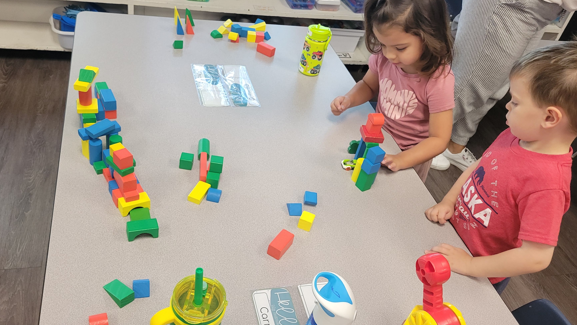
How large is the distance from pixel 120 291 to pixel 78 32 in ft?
3.31

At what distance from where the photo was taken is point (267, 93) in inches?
50.6

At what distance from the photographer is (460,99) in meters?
2.13

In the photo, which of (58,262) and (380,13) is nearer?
(58,262)

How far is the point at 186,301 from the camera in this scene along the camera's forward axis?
0.58m

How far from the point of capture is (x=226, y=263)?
780mm

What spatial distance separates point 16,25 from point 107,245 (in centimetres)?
228

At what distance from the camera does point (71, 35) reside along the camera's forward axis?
2332 millimetres

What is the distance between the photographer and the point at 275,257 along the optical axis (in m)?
0.81

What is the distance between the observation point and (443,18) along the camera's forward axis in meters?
1.10

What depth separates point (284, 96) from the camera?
1.29 m

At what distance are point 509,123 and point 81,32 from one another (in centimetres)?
122

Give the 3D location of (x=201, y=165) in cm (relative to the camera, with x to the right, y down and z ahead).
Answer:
(-18, 1, 95)

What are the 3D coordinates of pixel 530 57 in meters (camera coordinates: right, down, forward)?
(0.47, -0.20, 0.89)

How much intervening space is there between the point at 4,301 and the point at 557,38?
327 cm

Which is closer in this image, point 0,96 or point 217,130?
point 217,130

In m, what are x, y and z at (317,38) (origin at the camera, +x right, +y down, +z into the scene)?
(0.08, -0.36, 1.33)

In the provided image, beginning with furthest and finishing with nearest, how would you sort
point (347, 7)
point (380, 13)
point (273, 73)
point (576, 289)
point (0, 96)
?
1. point (347, 7)
2. point (0, 96)
3. point (576, 289)
4. point (273, 73)
5. point (380, 13)

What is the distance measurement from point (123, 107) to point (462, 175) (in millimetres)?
846

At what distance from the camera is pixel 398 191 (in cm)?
102

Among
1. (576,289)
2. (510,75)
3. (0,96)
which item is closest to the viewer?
(510,75)

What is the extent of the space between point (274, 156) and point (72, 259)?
48 cm

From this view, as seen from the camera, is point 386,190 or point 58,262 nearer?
point 58,262
